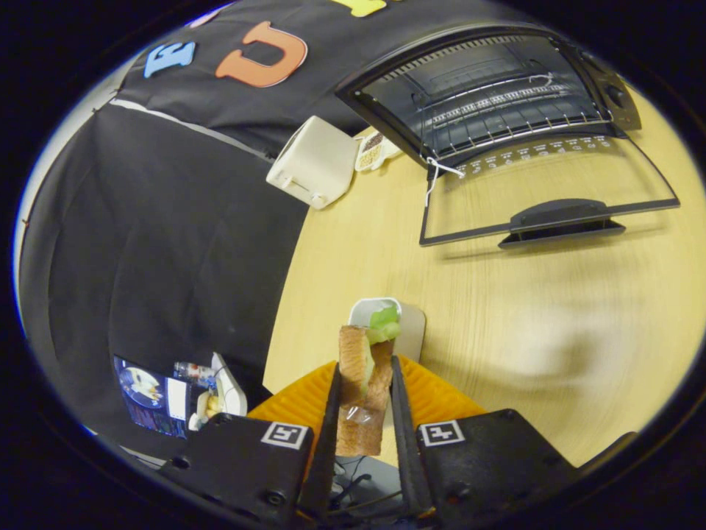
distance camera to the spot at (562, 210)	12.2 cm
the spot at (490, 386) distance from lens	15.1 cm
distance the spot at (562, 210) to the spot at (490, 386)	17.6 cm
additional distance the spot at (189, 168) beyond the spot at (454, 161)	40.4 cm
3D dist the spot at (274, 423) to the spot at (454, 161)	33.0 cm
the spot at (341, 258) range from camera	39.4 cm
